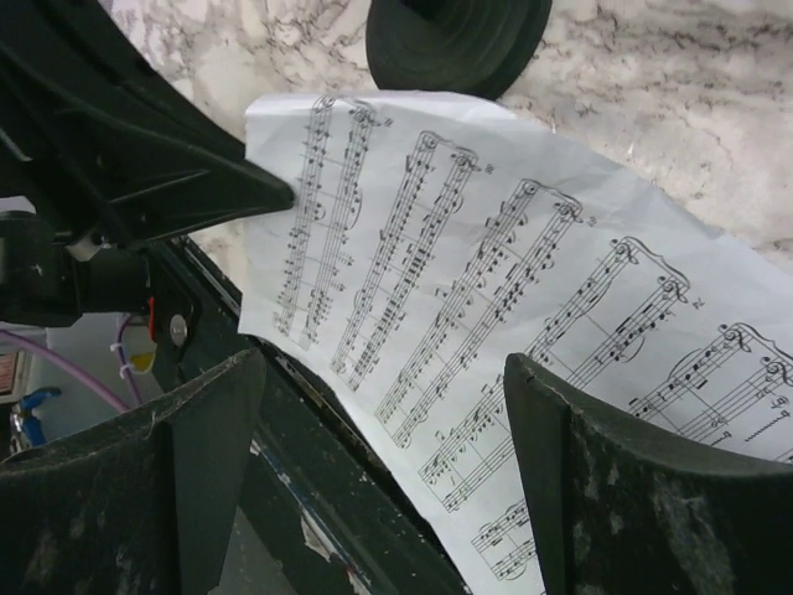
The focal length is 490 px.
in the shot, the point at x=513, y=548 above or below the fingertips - below
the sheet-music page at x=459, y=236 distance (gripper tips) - 3.6 in
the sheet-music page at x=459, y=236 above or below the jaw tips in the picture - above
